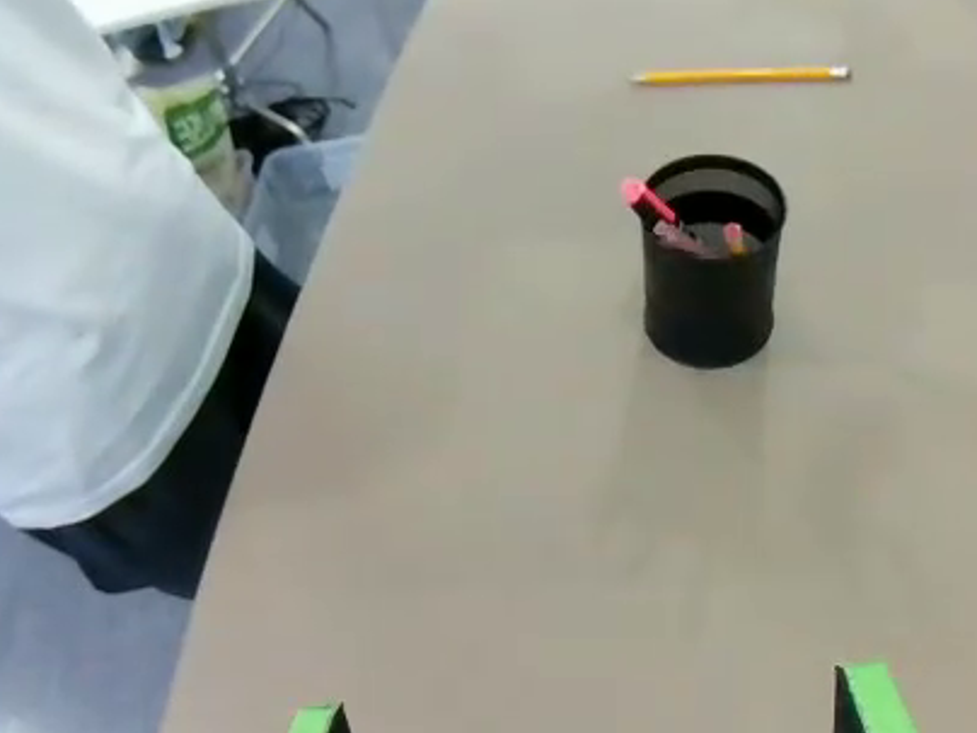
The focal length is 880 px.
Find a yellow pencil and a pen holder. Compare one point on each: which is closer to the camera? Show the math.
Yellow pencil: pixel (767, 71), depth ≈ 66.3 cm
Pen holder: pixel (704, 301), depth ≈ 47.7 cm
Comparison: 47.7 < 66.3
Closer: pen holder
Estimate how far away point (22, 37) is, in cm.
48.5
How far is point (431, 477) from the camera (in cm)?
51.2
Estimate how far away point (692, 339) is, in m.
0.511
